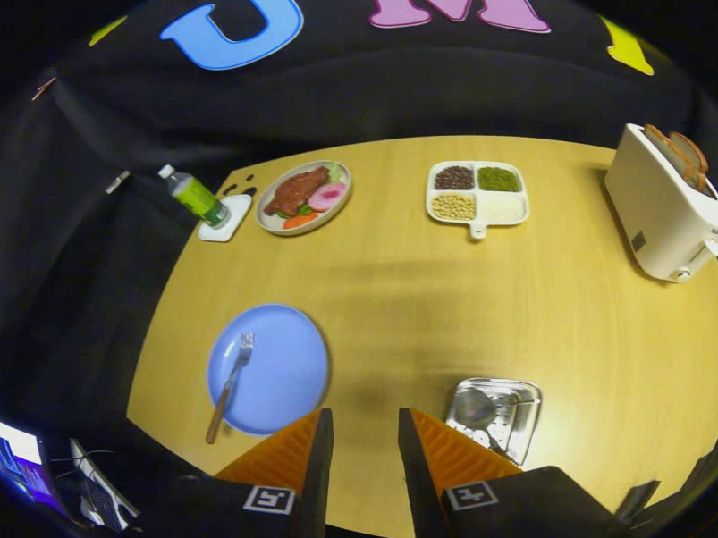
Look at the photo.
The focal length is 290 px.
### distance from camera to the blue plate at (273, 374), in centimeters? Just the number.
37.6

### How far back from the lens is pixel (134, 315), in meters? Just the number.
0.792

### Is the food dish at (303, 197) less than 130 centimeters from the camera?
Yes.

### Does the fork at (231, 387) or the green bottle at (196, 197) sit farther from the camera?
green bottle

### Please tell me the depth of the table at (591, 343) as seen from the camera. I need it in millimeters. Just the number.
256

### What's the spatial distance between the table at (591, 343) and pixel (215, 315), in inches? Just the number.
23.2

